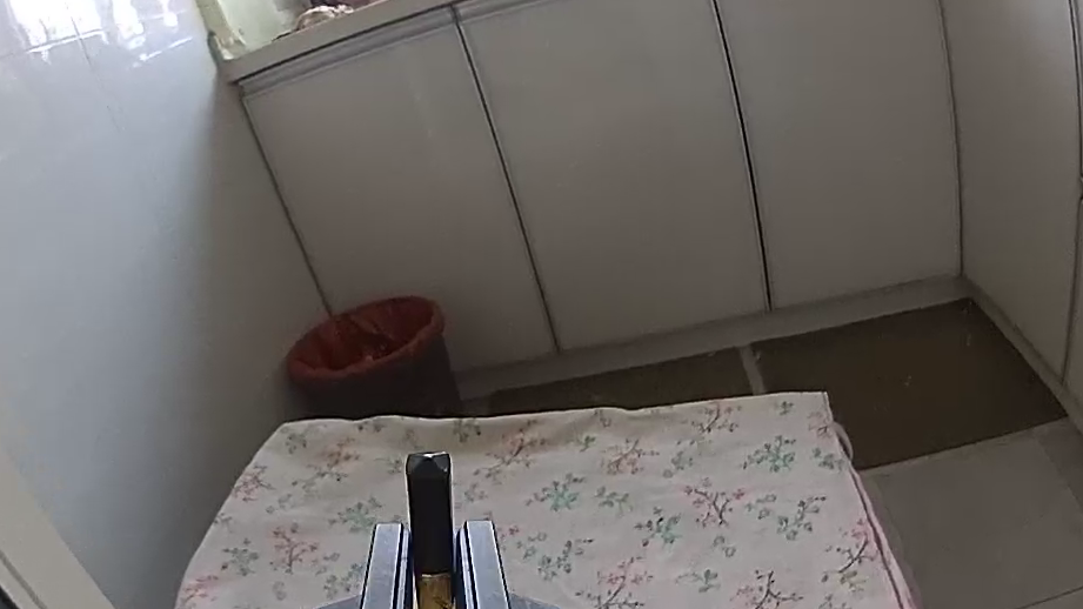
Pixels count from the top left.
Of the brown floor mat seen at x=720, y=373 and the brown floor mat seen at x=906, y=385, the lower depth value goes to the brown floor mat seen at x=906, y=385.
